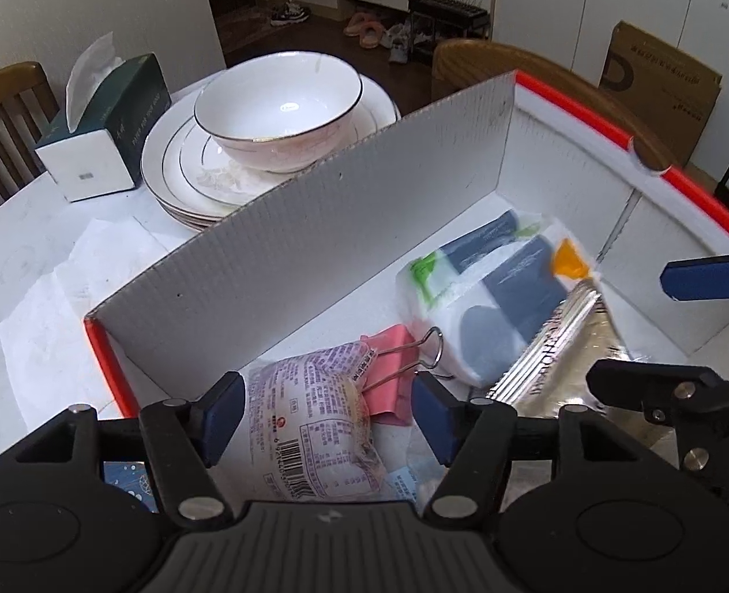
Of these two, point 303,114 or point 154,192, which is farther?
point 303,114

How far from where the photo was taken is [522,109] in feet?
0.83

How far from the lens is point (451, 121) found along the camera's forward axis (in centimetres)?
23.0

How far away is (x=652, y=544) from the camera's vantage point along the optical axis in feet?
0.15

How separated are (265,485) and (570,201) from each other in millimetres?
252

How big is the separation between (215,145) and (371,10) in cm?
230.2

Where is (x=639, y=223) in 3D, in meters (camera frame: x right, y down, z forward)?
(0.171, -0.042, 0.224)

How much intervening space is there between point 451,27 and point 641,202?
6.225 feet

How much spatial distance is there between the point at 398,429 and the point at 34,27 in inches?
43.07

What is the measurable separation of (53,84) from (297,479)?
42.99 inches

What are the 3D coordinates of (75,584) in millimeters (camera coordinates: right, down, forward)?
(-36, 38, 37)

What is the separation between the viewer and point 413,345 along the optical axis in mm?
213

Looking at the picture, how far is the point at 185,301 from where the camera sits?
0.600ft

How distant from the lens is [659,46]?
3.461ft

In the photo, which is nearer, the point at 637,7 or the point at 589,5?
the point at 637,7

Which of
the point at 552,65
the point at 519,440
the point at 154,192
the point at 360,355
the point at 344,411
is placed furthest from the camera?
the point at 552,65

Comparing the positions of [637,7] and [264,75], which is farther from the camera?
[637,7]

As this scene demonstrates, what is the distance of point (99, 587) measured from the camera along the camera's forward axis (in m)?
0.04

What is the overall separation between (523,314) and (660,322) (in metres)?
0.14

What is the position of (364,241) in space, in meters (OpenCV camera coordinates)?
(0.000, -0.032, 0.249)

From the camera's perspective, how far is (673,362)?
9.37 inches

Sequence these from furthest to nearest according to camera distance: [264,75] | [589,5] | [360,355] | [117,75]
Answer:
1. [589,5]
2. [117,75]
3. [264,75]
4. [360,355]

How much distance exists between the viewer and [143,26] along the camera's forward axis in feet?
2.76
